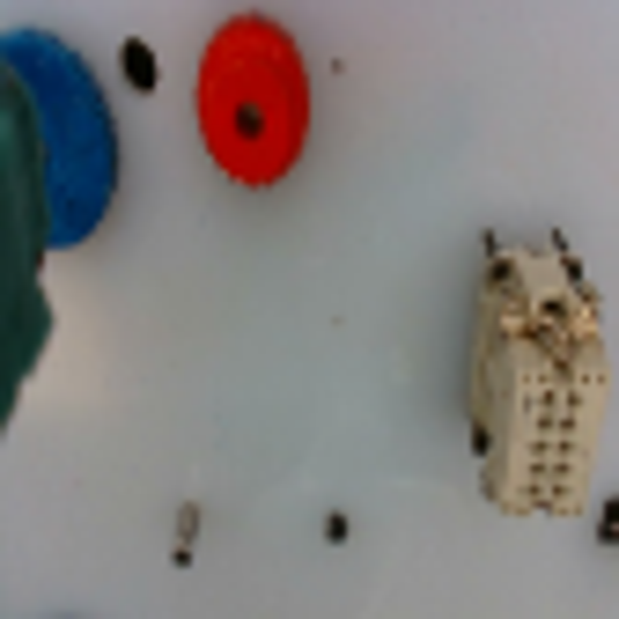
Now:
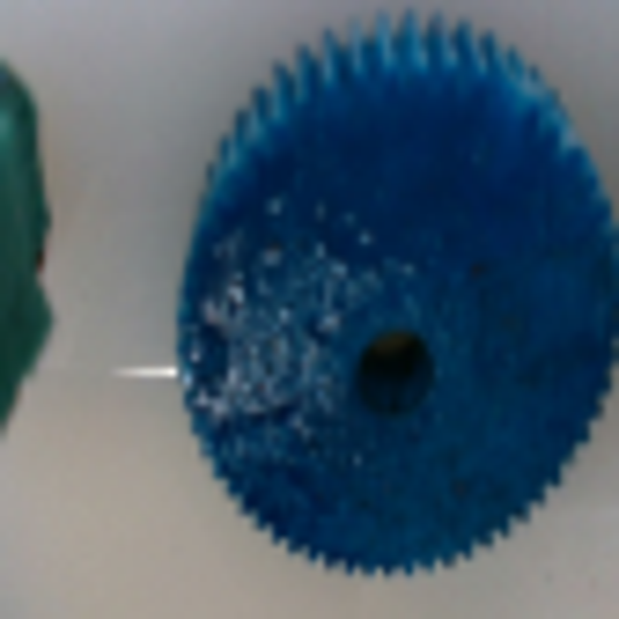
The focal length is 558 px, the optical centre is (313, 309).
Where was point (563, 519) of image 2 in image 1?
out of view
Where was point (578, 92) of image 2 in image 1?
out of view
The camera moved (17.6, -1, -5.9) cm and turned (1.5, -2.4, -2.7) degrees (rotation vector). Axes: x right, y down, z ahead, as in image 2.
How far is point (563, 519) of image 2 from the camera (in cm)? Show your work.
In image 1: out of view, so can't triangulate
Depth by eye ≈ 36.8 cm
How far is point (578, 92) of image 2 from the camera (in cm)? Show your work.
In image 1: out of view, so can't triangulate
Depth by eye ≈ 27.8 cm
